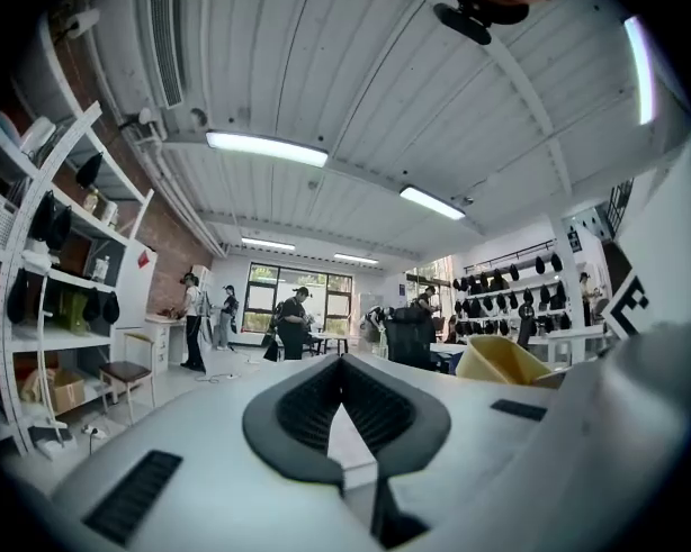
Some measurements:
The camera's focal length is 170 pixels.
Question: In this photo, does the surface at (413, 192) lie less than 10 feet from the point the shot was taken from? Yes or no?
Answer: yes

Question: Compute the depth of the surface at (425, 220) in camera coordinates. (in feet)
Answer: 11

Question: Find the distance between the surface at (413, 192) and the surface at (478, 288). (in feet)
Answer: 7

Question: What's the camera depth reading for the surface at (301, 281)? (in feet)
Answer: 17

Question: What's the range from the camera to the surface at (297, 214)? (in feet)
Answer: 10

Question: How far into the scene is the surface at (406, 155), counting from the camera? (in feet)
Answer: 6

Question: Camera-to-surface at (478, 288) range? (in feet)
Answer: 9

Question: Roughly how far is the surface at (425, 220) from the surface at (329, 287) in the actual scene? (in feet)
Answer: 11

